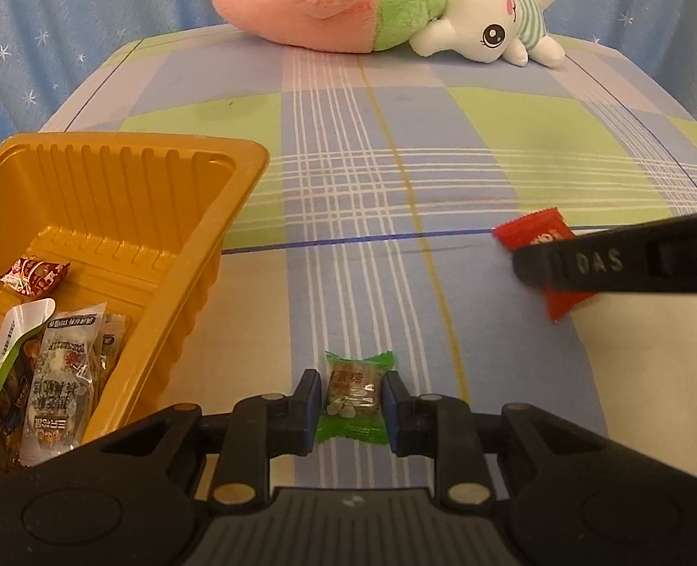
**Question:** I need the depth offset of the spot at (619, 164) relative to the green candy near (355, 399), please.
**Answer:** 5.0 inches

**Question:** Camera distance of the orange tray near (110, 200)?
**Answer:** 7.9 inches

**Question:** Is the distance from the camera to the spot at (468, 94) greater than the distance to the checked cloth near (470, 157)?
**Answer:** yes

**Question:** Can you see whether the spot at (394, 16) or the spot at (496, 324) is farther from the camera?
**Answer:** the spot at (394, 16)

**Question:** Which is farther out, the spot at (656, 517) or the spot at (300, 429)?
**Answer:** the spot at (300, 429)

